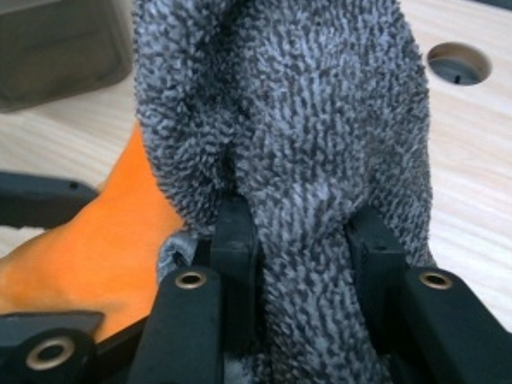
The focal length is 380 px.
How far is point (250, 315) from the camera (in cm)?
7.3
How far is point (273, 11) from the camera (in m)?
0.076
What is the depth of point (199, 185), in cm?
8.4
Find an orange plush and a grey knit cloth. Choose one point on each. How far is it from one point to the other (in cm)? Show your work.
Orange plush: at (85, 267), depth ≈ 10.4 cm
Grey knit cloth: at (281, 95), depth ≈ 7.4 cm
Offset across the image ≈ 6.6 cm
Depth offset = 10.4 − 7.4 = 3.0 cm
Straight-line distance = √(offset across the image² + depth offset²) = √(6.6² + 3.0²) = 7.2 cm
